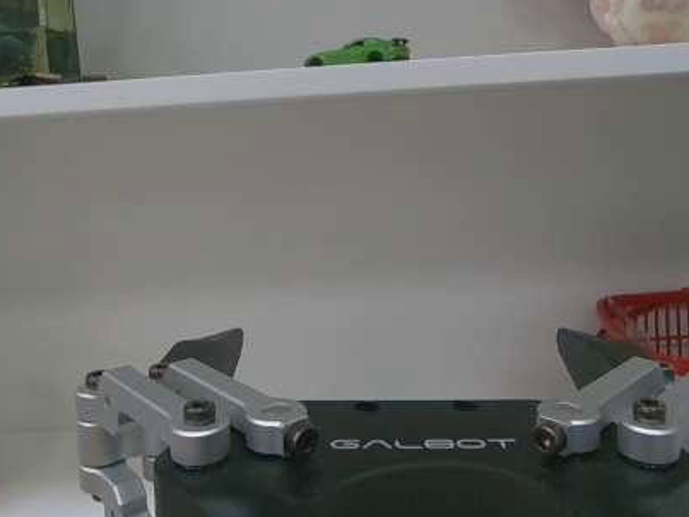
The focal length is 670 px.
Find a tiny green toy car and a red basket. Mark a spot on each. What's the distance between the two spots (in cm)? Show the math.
Tiny green toy car: pixel (361, 48), depth ≈ 50.2 cm
Red basket: pixel (684, 324), depth ≈ 66.9 cm
Difference across the image ≈ 40.3 cm
Depth difference = 66.9 − 50.2 = 16.7 cm
Distance = √(difference across the image² + depth difference²) = √(40.3² + 16.7²) = 43.6 cm
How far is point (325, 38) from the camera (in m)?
0.657
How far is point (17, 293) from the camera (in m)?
0.696
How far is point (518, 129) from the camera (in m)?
0.662
